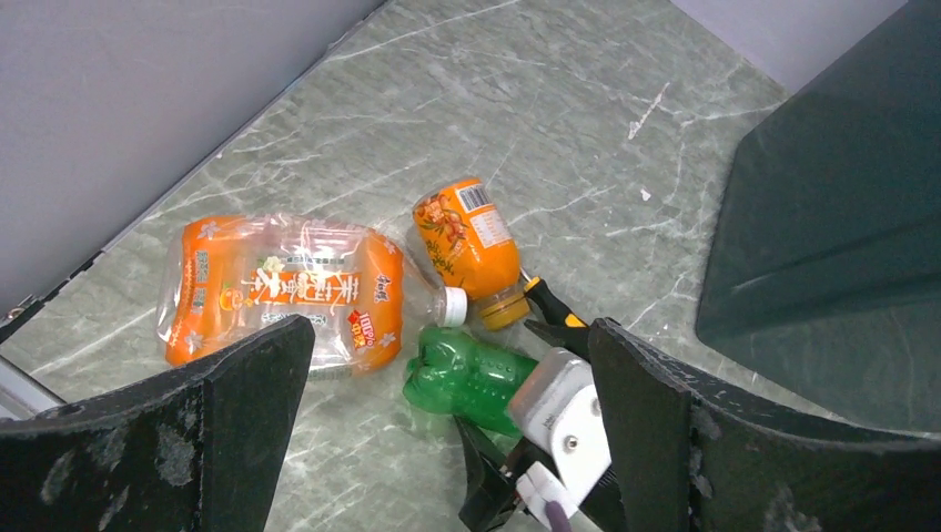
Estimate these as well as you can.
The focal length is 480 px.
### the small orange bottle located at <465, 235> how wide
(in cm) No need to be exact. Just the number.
6

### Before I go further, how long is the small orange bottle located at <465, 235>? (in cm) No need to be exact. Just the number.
11

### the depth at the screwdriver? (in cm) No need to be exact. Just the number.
40

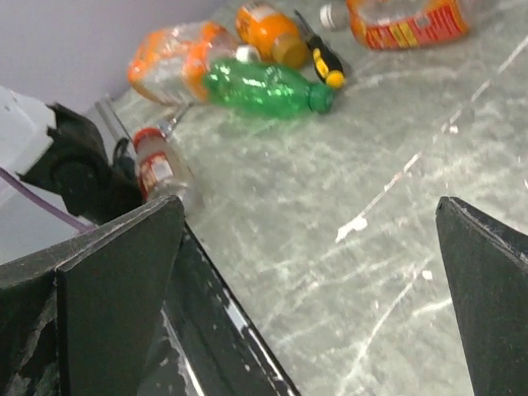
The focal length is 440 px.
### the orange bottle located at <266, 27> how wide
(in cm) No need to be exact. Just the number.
5

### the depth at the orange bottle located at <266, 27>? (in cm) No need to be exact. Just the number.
56

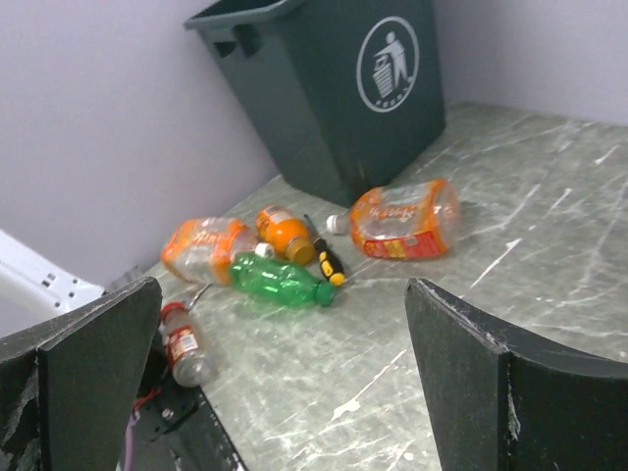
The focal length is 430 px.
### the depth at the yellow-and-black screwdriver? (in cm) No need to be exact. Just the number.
60

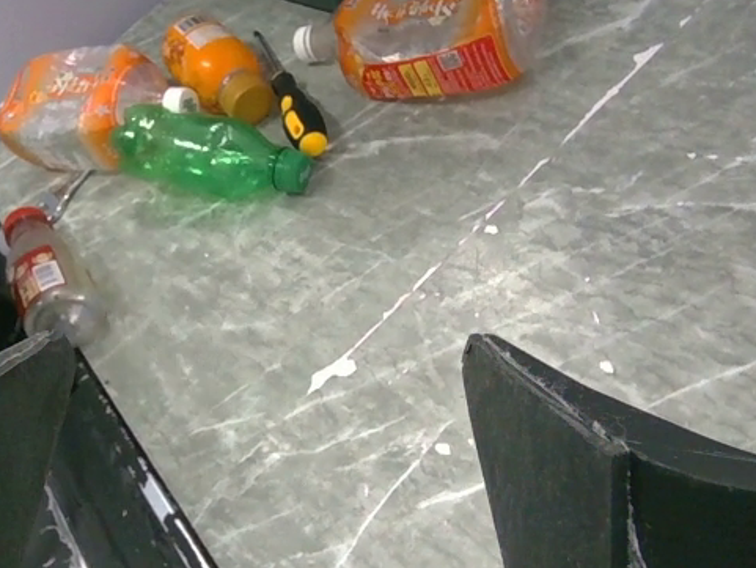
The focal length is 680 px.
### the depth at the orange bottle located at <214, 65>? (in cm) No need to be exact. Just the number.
56

